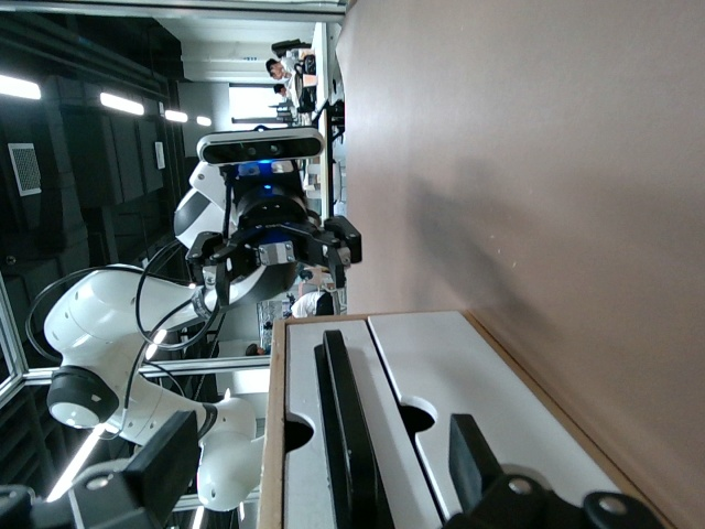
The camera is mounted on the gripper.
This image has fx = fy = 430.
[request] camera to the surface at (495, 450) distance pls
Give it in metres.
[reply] 0.243 m
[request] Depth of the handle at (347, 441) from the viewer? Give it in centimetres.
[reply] 21.3 cm
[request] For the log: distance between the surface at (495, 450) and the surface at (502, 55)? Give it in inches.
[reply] 11.7 in
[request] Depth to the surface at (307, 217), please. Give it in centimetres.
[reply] 44.0 cm
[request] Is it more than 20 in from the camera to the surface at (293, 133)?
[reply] No
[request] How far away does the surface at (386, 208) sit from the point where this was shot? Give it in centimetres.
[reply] 83.5 cm
